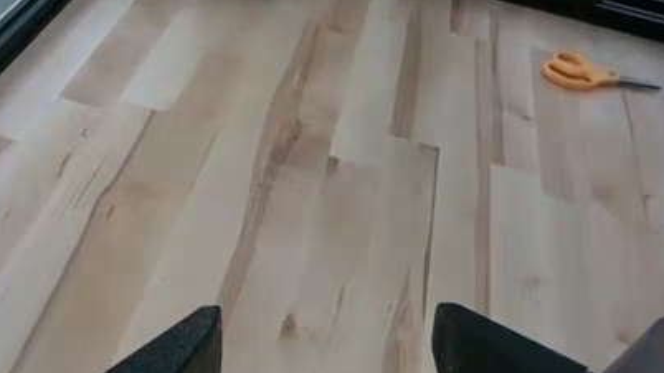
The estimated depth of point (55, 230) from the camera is 32.8 cm.
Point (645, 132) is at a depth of 53.6 cm.
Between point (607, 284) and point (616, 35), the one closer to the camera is point (607, 284).
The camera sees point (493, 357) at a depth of 8.2 cm.
